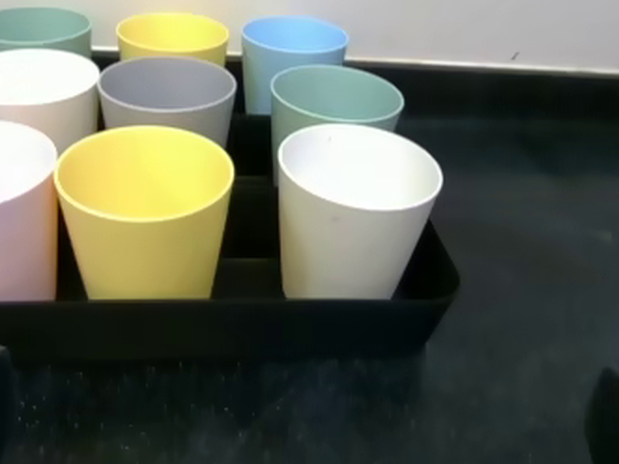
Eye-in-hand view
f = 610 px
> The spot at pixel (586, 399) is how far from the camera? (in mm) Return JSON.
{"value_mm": 297}
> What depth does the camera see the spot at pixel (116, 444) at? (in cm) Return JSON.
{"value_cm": 24.5}
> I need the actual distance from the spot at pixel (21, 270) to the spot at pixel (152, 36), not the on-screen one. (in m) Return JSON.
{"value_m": 0.226}
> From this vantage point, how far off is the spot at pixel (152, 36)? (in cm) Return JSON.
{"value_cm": 41.4}
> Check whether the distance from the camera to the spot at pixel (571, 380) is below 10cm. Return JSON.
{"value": false}
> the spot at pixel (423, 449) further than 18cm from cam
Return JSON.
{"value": true}
